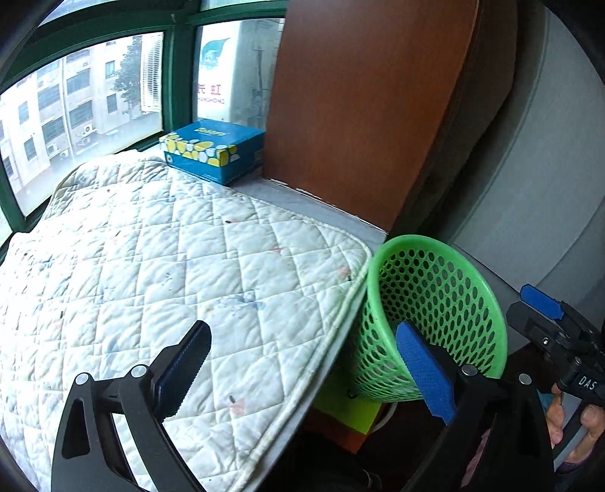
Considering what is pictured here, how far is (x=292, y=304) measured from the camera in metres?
0.293

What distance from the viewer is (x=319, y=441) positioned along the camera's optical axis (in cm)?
37.9

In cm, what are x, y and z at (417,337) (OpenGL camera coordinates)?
(5.2, -3.6, -9.1)

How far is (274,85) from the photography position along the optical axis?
34.0cm

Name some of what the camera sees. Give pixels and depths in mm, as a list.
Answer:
- brown panel (359,106): 307 mm

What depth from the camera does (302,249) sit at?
363 millimetres

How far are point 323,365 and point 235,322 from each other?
117mm

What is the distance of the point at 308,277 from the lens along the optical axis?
326mm

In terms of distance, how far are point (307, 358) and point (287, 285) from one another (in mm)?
104

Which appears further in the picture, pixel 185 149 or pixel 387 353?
pixel 185 149

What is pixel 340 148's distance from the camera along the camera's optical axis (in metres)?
0.372

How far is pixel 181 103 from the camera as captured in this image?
578 mm

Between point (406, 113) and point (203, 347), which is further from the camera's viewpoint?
point (406, 113)

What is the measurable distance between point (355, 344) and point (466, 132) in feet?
2.005

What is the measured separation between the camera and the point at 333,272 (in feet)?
1.093

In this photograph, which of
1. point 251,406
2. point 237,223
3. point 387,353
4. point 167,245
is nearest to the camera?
point 251,406

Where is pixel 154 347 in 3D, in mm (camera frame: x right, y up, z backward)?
(-176, -107, -224)

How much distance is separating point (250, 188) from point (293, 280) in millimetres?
247
